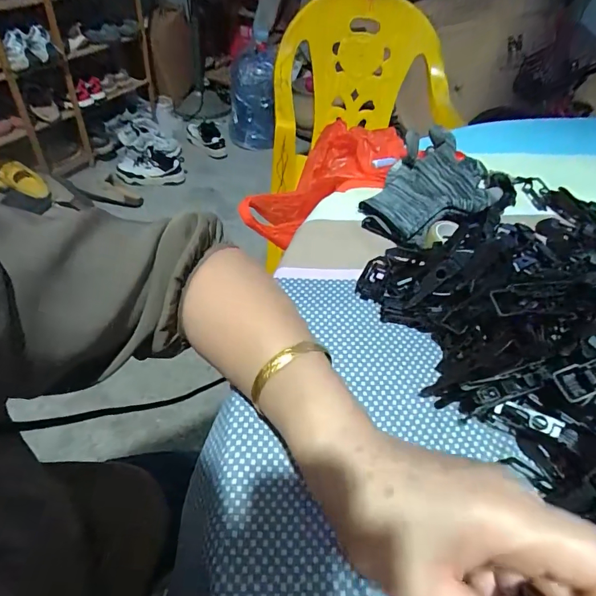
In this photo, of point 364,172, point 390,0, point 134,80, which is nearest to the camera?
point 364,172

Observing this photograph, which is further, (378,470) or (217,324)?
(217,324)

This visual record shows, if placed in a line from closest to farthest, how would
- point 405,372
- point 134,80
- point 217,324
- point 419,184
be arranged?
point 217,324 < point 405,372 < point 419,184 < point 134,80

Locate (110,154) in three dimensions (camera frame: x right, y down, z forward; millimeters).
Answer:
(-959, -732, 2091)

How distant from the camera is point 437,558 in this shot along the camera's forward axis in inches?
5.66

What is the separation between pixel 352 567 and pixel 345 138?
480 millimetres

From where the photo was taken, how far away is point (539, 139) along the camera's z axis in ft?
1.947

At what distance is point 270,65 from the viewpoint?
2.045 m

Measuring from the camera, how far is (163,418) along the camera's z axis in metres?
1.138

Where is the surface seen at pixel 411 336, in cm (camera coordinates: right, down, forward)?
(9.0, 3.1, 32.6)

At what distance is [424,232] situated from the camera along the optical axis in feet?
1.279

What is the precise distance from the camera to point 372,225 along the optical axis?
414 millimetres

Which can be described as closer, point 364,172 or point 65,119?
point 364,172

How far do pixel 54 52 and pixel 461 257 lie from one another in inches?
80.63

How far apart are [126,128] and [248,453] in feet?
7.302

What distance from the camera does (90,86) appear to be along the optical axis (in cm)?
187.4

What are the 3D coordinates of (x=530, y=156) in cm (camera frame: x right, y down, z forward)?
(32.8, -20.0, 57.7)

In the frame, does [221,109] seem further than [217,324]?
Yes

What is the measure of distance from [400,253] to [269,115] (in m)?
2.112

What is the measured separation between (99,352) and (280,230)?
242mm

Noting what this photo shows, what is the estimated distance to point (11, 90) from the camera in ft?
5.200

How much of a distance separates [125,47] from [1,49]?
69.8cm

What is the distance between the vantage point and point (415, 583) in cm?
14.6
